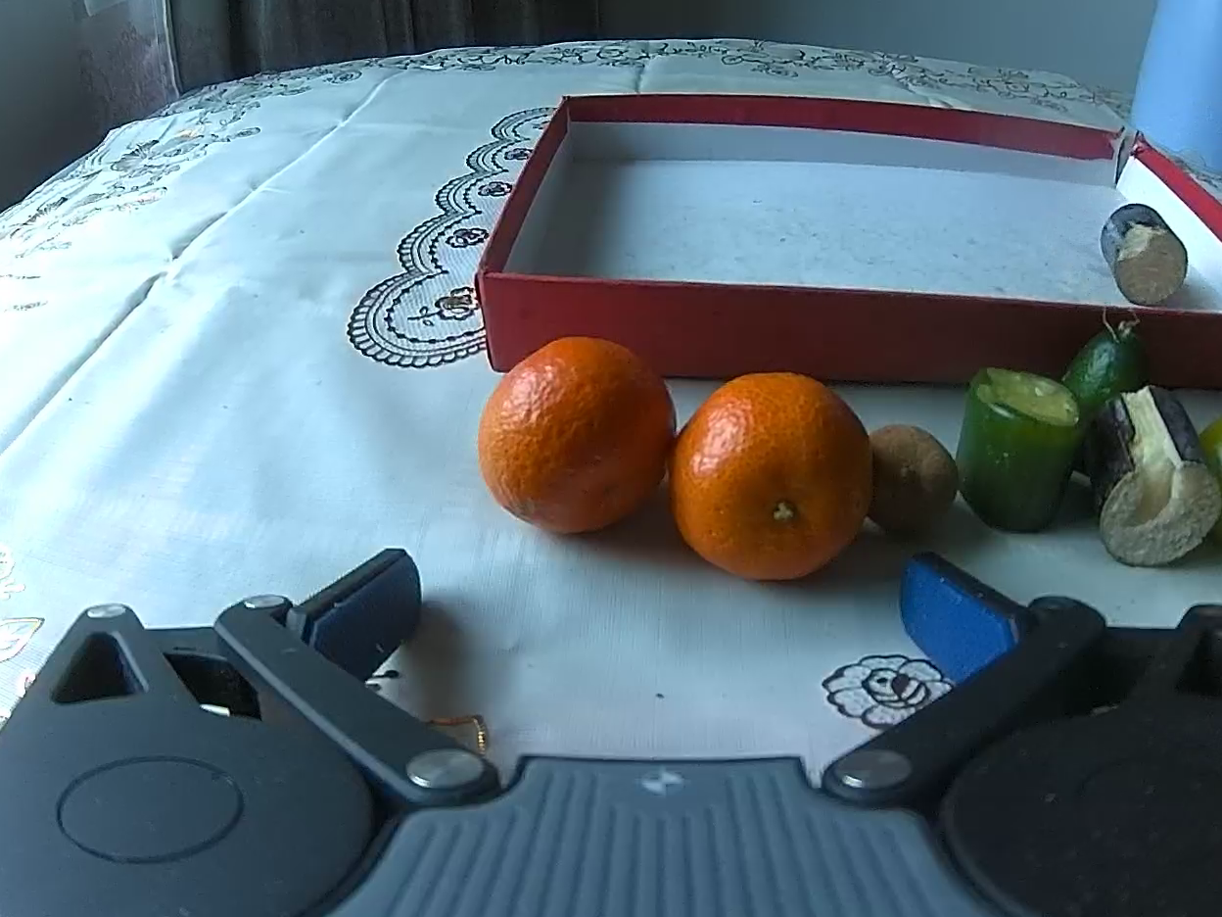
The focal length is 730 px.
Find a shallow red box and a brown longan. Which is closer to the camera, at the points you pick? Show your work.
Shallow red box: pixel (878, 335), depth ≈ 19.9 cm
Brown longan: pixel (913, 479), depth ≈ 15.6 cm
Compare the depths: 15.6 < 19.9
Answer: brown longan
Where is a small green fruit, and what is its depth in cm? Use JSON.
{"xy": [1108, 364], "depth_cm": 17.3}
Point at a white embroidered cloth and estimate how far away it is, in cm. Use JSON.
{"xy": [193, 350], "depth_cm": 22.7}
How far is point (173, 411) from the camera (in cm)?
19.8
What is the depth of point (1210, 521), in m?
0.14
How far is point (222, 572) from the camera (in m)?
0.15
